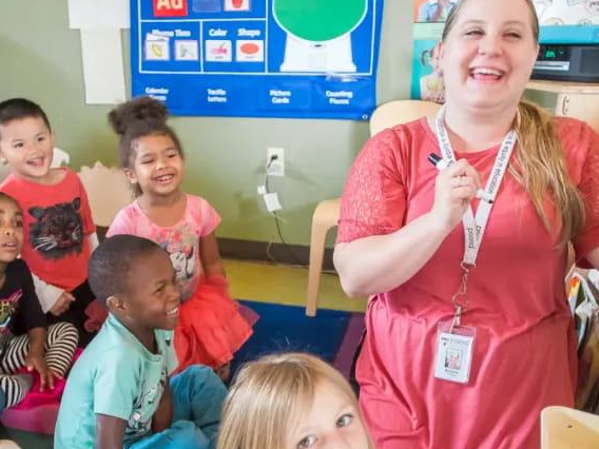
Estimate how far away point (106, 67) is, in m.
3.135
